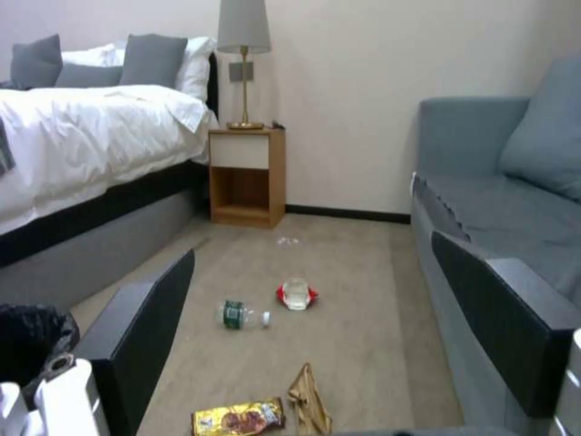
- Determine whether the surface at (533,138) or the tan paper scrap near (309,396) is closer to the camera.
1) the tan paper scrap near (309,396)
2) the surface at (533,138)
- 1
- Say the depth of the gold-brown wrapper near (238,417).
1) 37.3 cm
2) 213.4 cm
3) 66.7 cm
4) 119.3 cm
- 3
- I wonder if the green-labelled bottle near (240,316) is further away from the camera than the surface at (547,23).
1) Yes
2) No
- 2
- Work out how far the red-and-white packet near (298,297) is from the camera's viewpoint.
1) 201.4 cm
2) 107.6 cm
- 2
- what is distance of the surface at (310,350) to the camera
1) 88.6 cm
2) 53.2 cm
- 1
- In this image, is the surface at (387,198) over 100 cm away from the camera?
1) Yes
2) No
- 1
